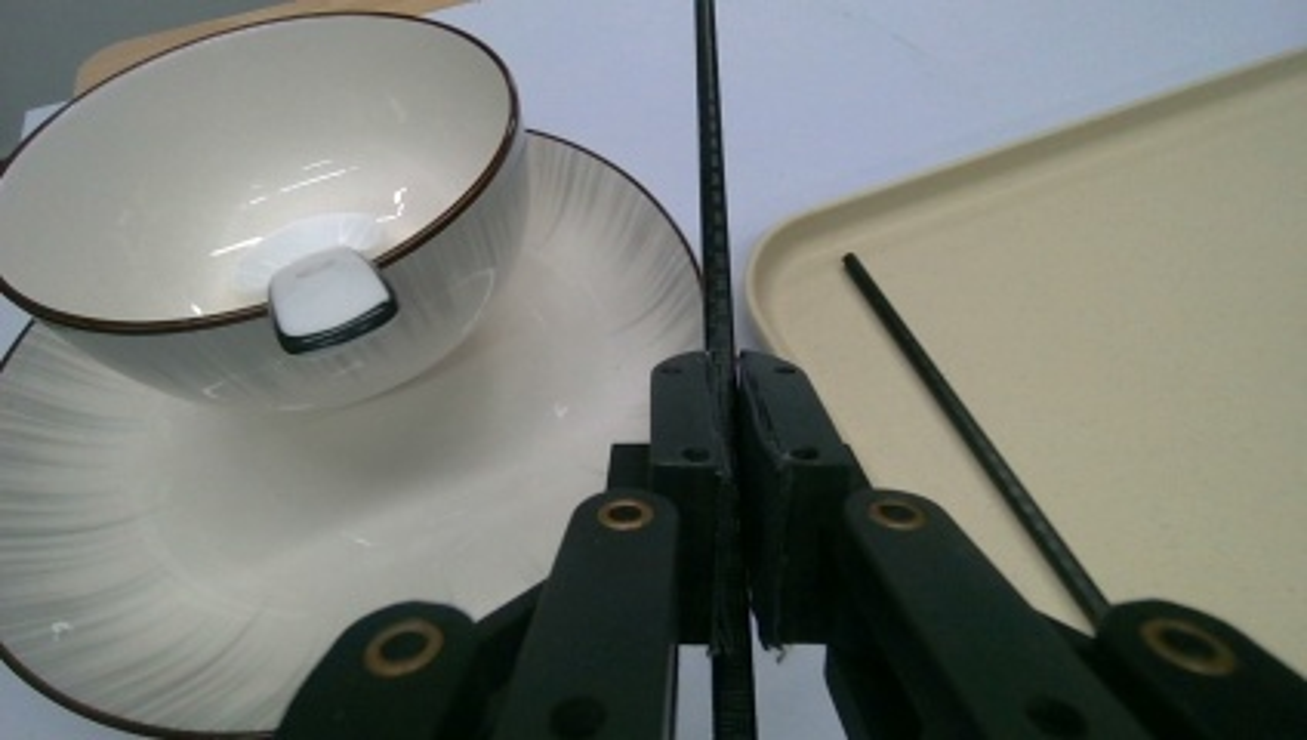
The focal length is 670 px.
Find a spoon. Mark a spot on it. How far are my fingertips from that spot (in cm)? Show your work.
Where the fingertips would meet: at (710, 414), depth ≈ 11.4 cm
Spoon: at (325, 297), depth ≈ 10.1 cm
Forward = object depth − fingertip depth = 10.1 − 11.4 = -1.3 cm
Right of the fingertips ≈ -5.9 cm
Down from the fingertips ≈ -1.8 cm
Straight-line distance = √(forward² + right² + down²) = √((-1.3)² + (-5.9)² + (-1.8)²) = 6.3 cm
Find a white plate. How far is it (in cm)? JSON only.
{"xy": [587, 279], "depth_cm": 20.5}
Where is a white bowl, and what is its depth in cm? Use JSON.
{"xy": [232, 186], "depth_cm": 18.6}
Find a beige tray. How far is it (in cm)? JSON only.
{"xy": [1077, 232], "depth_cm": 21.9}
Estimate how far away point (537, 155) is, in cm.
21.2
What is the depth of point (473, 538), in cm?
16.4
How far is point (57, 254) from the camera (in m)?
0.151
